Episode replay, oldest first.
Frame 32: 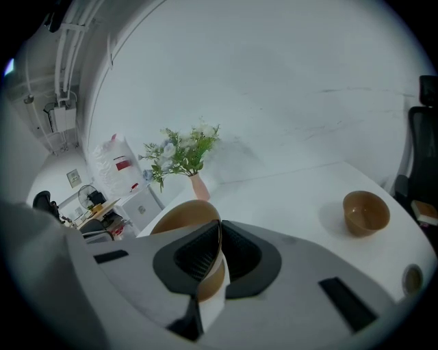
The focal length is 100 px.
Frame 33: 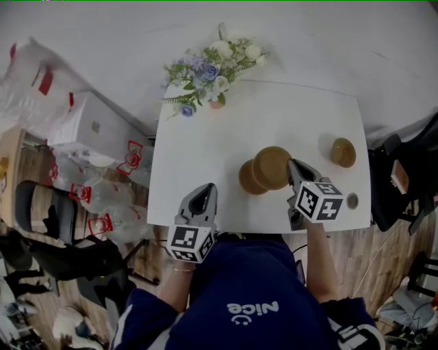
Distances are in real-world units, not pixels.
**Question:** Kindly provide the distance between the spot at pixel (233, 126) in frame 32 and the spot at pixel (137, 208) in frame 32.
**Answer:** roughly 35.9 inches

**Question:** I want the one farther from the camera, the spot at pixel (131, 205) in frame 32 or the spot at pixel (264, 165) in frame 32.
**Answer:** the spot at pixel (131, 205) in frame 32

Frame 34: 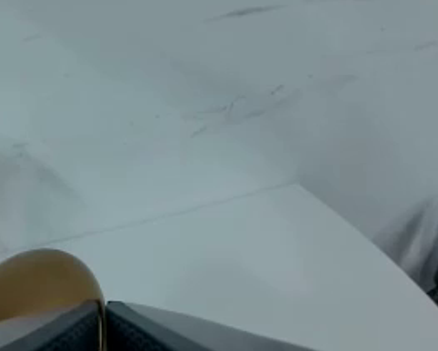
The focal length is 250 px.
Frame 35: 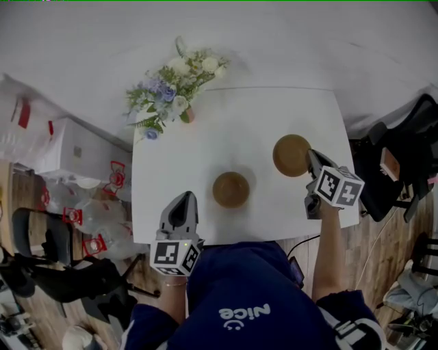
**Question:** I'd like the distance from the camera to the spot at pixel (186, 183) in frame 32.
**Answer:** roughly 25.3 inches

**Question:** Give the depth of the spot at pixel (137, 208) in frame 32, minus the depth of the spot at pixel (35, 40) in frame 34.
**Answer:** 15.4 inches

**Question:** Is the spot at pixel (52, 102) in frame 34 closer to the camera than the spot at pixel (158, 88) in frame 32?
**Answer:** yes

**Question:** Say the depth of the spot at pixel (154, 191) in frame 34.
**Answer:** roughly 17.2 inches

